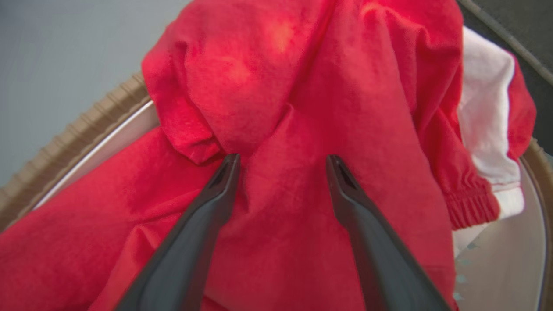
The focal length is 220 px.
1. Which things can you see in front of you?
I can see red and white clothing, a container with a tan rim, and the two dark fingers of my gripper.
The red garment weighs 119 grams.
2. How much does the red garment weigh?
The red garment weighs 119 grams.
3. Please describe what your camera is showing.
My two dark gripper fingers are over a crumpled red garment, with some white fabric beside it, in a container with a tan ridged rim.
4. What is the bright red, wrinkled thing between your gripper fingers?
It is a piece of red fabric that looks like a garment.
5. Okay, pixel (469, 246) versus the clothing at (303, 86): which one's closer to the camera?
The clothing at (303, 86).
